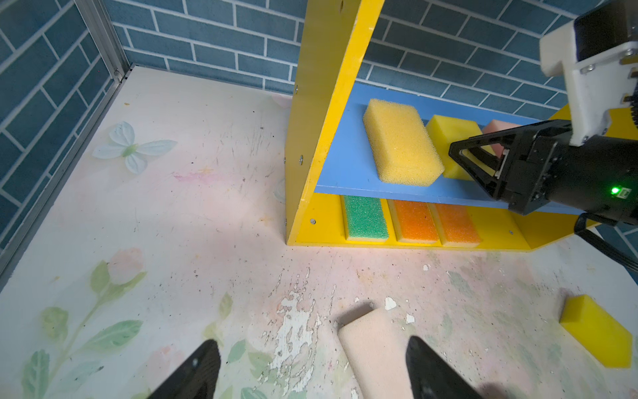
Are my jaws positioned on the left of the green sponge at <366, 217>? yes
Would the cream sponge at <373, 345> have to move left to line up with the gripper? yes
Is it true that advancing the gripper 30 cm would make its fingertips undershoot the cream sponge at <373, 345>? no
With respect to the image's vertical axis, is the green sponge at <366, 217> displaced down or up from the cream sponge at <373, 345>? up
